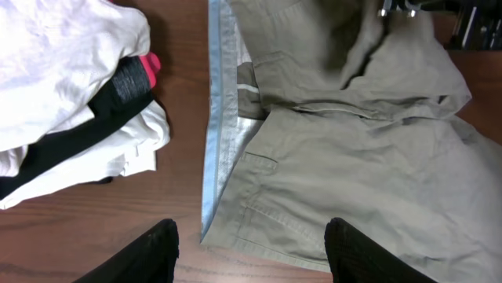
Query: How far forward along the gripper's pointing direction does the cloth at (363, 154) sit relative to the gripper's fingertips (cm)? No need to be exact. Say it as you would aloud.
Result: twenty-seven centimetres
Query: how much to nudge the hand left or right for the cloth at (363, 154)
Report lengths in cm. No need to be exact. Say it as you would aloud.
Result: seventeen centimetres to the right
